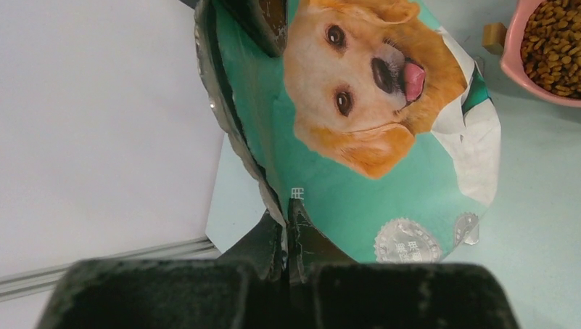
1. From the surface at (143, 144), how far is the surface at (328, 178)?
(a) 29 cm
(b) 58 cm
b
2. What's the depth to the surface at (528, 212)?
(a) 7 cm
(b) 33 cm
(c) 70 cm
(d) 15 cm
b
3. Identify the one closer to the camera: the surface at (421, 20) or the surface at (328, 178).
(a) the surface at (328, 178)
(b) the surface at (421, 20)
a
